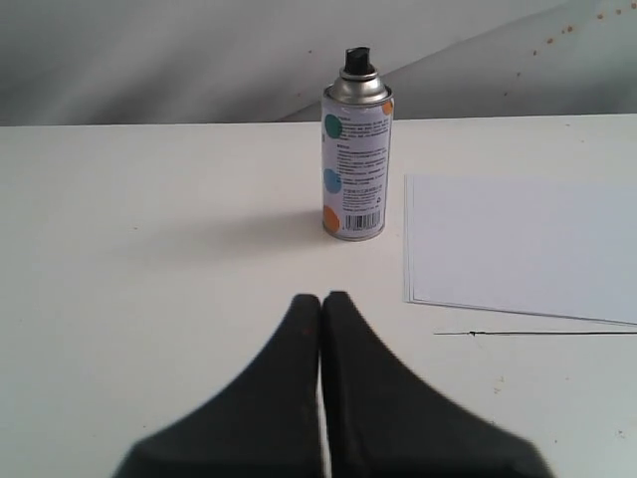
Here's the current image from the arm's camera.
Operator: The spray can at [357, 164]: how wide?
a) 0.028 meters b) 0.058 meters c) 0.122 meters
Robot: b
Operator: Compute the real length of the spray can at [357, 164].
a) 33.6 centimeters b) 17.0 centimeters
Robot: b
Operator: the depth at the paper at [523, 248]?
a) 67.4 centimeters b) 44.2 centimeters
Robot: b
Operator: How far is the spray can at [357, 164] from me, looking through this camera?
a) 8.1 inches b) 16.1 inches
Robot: b
